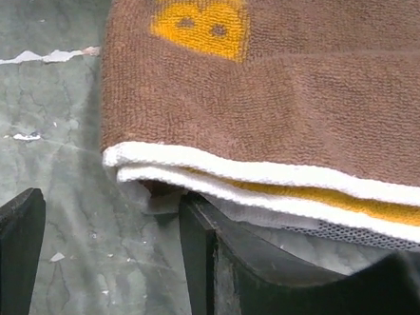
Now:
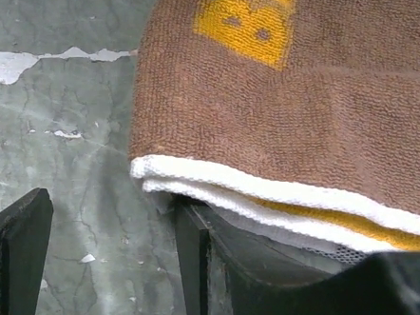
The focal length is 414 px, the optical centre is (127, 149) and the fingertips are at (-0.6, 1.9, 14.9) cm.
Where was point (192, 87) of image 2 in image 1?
[156, 78]
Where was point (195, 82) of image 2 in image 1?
[158, 75]
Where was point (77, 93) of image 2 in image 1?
[33, 96]
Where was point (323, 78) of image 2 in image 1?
[283, 61]
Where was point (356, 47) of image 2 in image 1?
[313, 32]
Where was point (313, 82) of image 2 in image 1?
[274, 65]
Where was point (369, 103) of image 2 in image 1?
[329, 80]
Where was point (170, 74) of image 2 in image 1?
[135, 67]
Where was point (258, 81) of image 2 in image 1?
[221, 72]
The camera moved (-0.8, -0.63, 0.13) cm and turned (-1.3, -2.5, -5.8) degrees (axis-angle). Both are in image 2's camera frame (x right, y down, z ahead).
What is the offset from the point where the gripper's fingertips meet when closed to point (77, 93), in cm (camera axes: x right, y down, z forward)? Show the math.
Same point in image 1: (33, 96)
Lens distortion: small
Corrected for the turn = (33, 96) rotated by (1.3, 2.5, 5.8) degrees = (58, 79)
Parallax in x = 58 − 77 = -19 px
Pixels from centre = 58 − 127 = -69 px
Depth = (focal length × move right − pixels from centre × move ahead) ÷ parallax = (414 × (-0.8) − (-69) × 0.13) ÷ (-19) = (-331.2 − (-8.97)) ÷ (-19) = -322.23 ÷ (-19) = 17.0 cm
Right of the camera = (x − centre x) × depth ÷ focal length = (77 − 127) × 17.0 ÷ 414 = -2.1 cm
Down from the camera = (y − centre y) × depth ÷ focal length = (93 − 149) × 17.0 ÷ 414 = -2.3 cm
From the fingertips = (right, down, depth) − fingertips = (-2.1, -2.3, 17.0) − (-0.6, 1.9, 14.9) = (-1.5, -4.2, 2.1) cm
Between the fingers? no
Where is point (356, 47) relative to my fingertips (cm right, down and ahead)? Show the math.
Same point in image 1: (313, 32)
Lens distortion: small
Corrected for the turn = (313, 32) rotated by (1.3, 2.5, 5.8) degrees = (348, 40)
Parallax in x = 348 − 356 = -8 px, too small to triangulate
Depth ≈ 15.8 cm
Right of the camera ≈ 8.9 cm
Down from the camera ≈ -3.9 cm
From the fingertips = (right, down, depth) − fingertips = (8.9, -3.9, 15.8) − (-0.6, 1.9, 14.9) = (9.5, -5.8, 0.9) cm
Between the fingers? no
